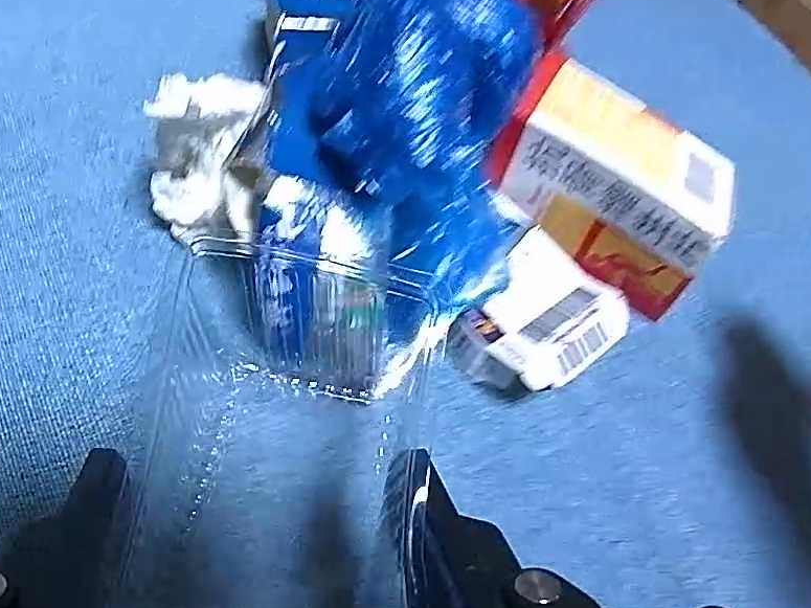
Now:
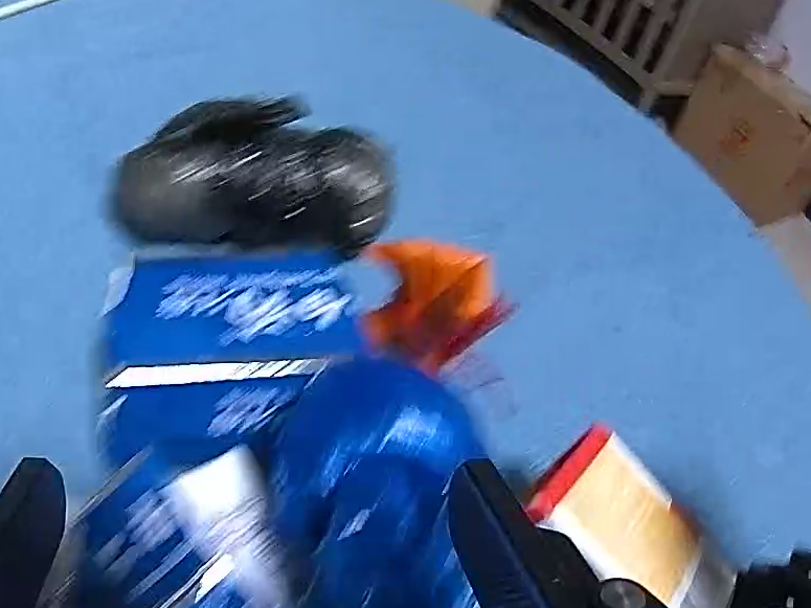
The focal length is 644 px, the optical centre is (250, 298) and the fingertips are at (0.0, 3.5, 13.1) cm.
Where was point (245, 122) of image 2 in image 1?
out of view
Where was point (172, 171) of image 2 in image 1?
out of view
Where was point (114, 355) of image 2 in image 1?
[278, 15]
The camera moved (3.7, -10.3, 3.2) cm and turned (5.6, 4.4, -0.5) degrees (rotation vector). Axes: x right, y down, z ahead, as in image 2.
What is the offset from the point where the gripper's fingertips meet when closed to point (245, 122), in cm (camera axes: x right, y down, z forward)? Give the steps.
Same point in image 1: out of view, so can't triangulate
Depth ≈ 27.0 cm
Right of the camera ≈ -0.2 cm
Down from the camera ≈ -7.6 cm
Offset = (right, down, depth) - fingertips = (-0.2, -7.6, 27.0) - (0.0, 3.5, 13.1) = (-0.2, -11.1, 13.9) cm
If I closed now, would that point be between the fingertips? no
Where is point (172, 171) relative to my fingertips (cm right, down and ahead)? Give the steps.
Same point in image 1: out of view, so can't triangulate
Depth ≈ 26.6 cm
Right of the camera ≈ -3.3 cm
Down from the camera ≈ -5.4 cm
Offset = (right, down, depth) - fingertips = (-3.3, -5.4, 26.6) - (0.0, 3.5, 13.1) = (-3.3, -8.9, 13.5) cm
If I closed now, would that point be between the fingertips? no
